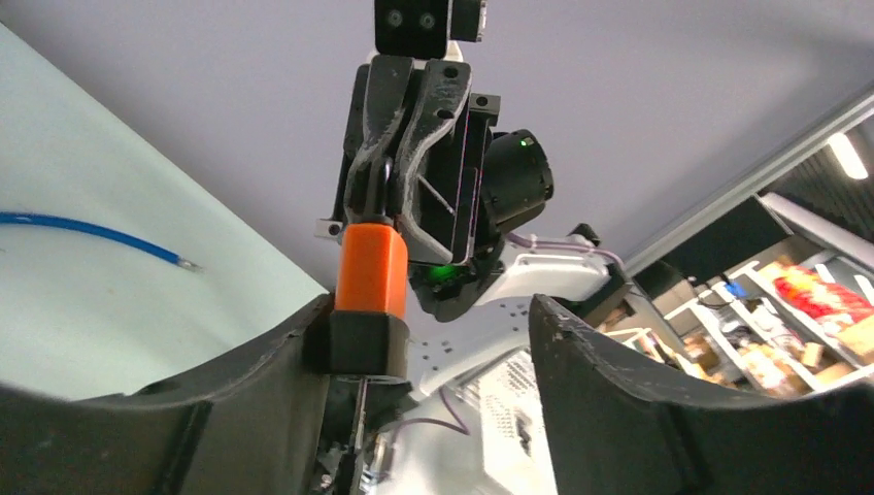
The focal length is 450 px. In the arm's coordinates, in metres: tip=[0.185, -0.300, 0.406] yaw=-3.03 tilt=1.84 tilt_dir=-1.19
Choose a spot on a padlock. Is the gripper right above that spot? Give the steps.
Padlock: pixel (372, 270)
Where the gripper would land: below the image
Error right in the image ~ -0.029 m
Error up in the image ~ -0.020 m (measured in the arm's xy plane; from this camera angle, the point appears above the landing spot)
Image right, in the arm's axes = (cos(yaw), sin(yaw)) = (cos(-3.03), sin(-3.03)) = (-0.994, -0.111)
Image up, in the arm's axes = (-sin(yaw), cos(yaw)) = (0.111, -0.994)
Move = error right * image right + error up * image up = -0.029 * (-0.994, -0.111) + (-0.020) * (0.111, -0.994) = (0.027, 0.023) m
Target = tip + move = (0.185, -0.300) + (0.027, 0.023) = (0.212, -0.277) m
Distance to move = sqrt(0.027**2 + 0.023**2) = 0.035 m
Lined up (within 0.02 m)? 0.035 >= 0.02, so no
